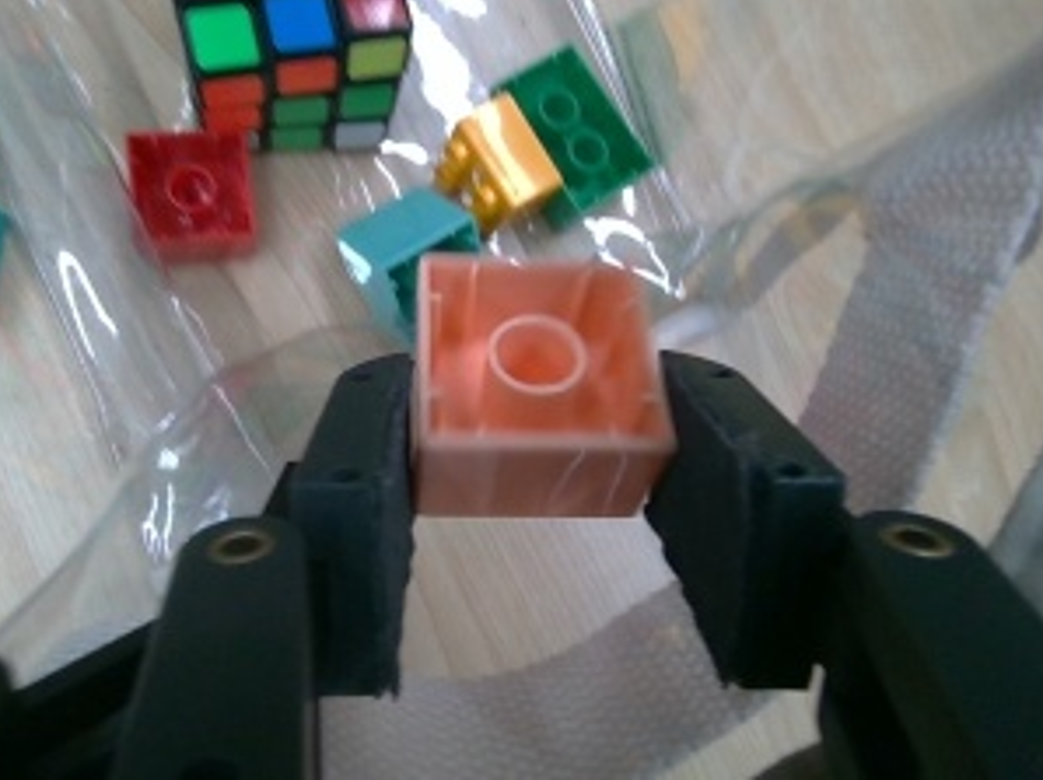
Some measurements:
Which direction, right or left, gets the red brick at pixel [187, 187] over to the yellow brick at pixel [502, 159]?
right
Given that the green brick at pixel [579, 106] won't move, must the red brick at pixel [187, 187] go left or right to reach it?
right
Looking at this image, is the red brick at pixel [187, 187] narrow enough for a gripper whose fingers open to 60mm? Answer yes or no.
yes
